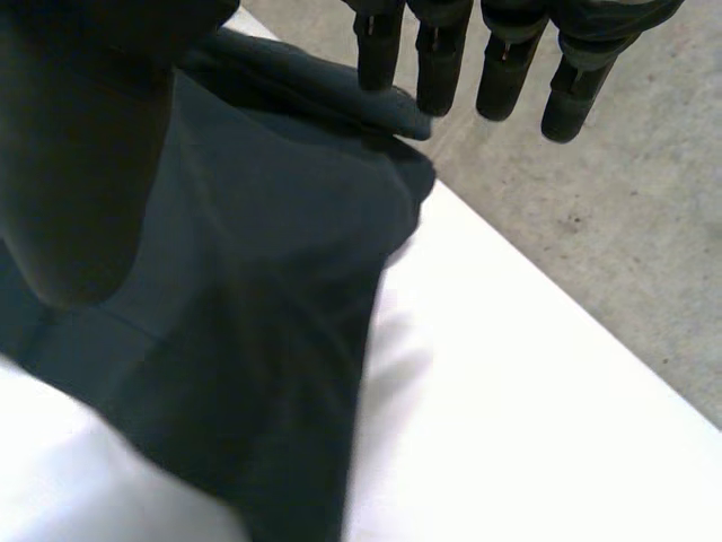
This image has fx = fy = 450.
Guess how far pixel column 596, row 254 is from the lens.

~55.2 centimetres.

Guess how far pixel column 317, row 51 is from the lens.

~74.6 centimetres.

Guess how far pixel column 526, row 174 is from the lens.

~58.4 centimetres.

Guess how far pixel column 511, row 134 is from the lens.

~58.8 centimetres.

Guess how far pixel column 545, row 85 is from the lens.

~55.3 centimetres.

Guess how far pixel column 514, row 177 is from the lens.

~59.4 centimetres.

